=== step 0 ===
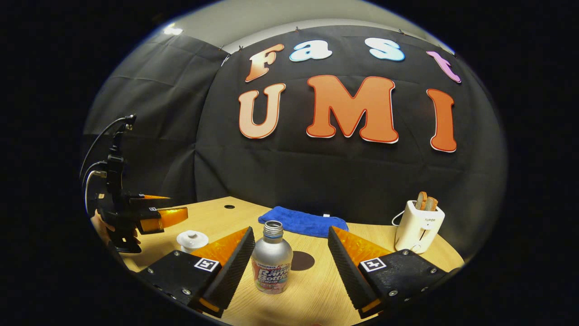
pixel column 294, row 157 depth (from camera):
561 mm
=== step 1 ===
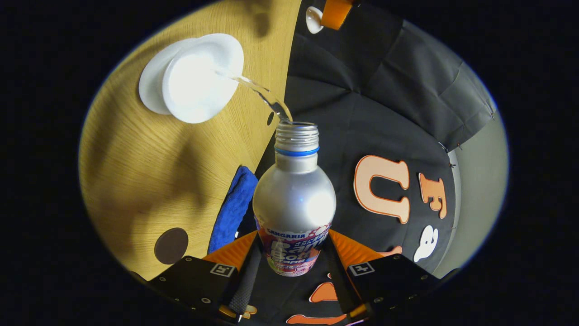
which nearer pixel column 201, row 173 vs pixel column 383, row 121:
pixel column 201, row 173
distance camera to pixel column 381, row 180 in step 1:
482 mm
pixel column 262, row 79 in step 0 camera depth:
599 mm
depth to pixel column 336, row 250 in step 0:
104 mm
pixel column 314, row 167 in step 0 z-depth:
530 mm
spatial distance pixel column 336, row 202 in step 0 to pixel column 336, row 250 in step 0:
435 mm
